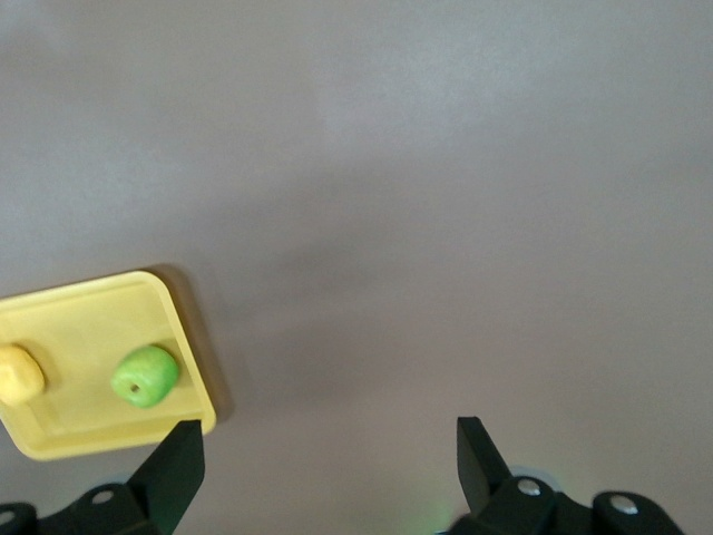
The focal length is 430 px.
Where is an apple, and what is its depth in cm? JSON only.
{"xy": [20, 373], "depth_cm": 61.5}
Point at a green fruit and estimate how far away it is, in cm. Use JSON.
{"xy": [147, 373], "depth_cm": 57.3}
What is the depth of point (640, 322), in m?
0.58
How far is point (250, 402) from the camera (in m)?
0.66
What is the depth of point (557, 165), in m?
0.52
